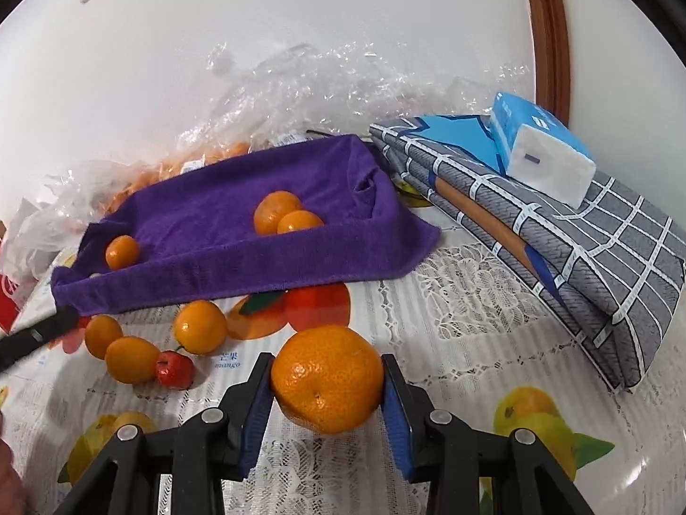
Operator: A robot reported the orange at (327, 374) as the less distant object compared with the small red fruit at (175, 370). Was that report accurate?
Robot: yes
Operator: Suppose I rotate this shot 90° clockwise to make it portrait. Will the orange at (327, 374) sit higher or lower in the frame than the small red fruit at (175, 370)?
Robot: lower
Operator: If I'm looking into the lens and want the orange at (327, 374) moved next to the small red fruit at (175, 370), do I move it to my left or right?
Robot: right
Operator: Applying a synthetic depth-of-field filter focused right near the lens, which would lose more detail, the orange at (327, 374) or the small red fruit at (175, 370)?
Robot: the small red fruit
